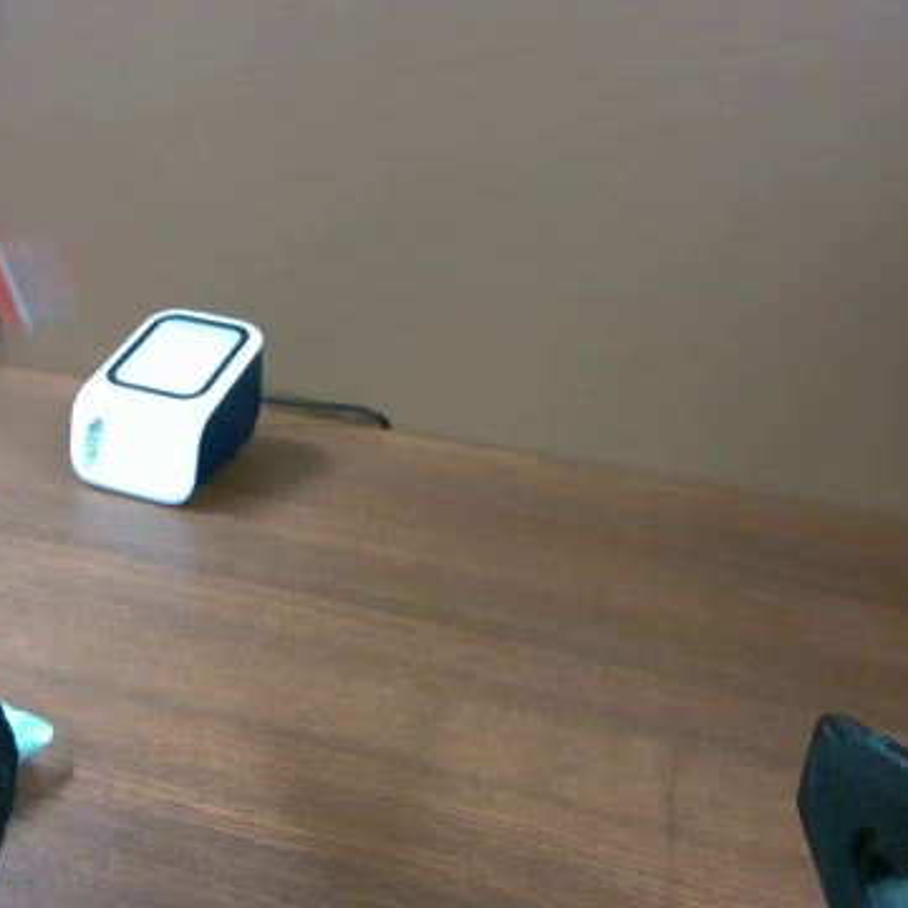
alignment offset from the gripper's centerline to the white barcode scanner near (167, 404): 15 cm to the left / 11 cm down
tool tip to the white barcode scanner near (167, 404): 43 cm
